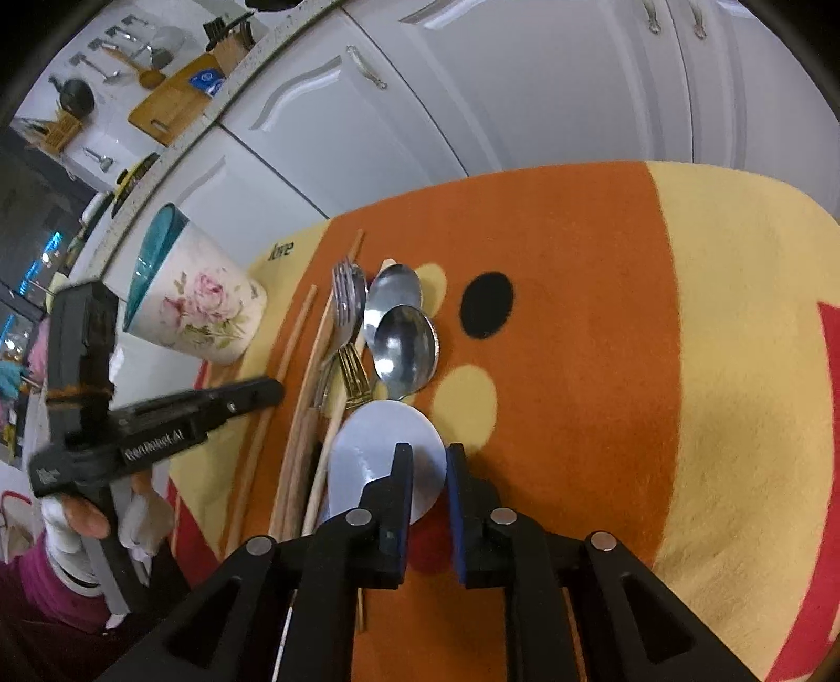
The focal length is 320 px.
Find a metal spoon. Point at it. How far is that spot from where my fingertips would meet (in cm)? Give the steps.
Where the fingertips would meet: pixel (425, 461), depth ≈ 12.9 cm
Metal spoon: pixel (407, 347), depth ≈ 14.0 cm
Forward = object depth − fingertip depth = 14.0 − 12.9 = 1.1 cm
Right of the fingertips ≈ -0.8 cm
Down from the fingertips ≈ -4.7 cm
Total distance = √(forward² + right² + down²) = √(1.1² + (-0.8)² + (-4.7)²) = 4.9 cm
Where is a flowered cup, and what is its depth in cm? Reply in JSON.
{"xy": [193, 301], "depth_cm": 21.0}
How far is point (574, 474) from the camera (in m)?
0.102
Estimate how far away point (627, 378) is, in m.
0.103
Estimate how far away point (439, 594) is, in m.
0.107
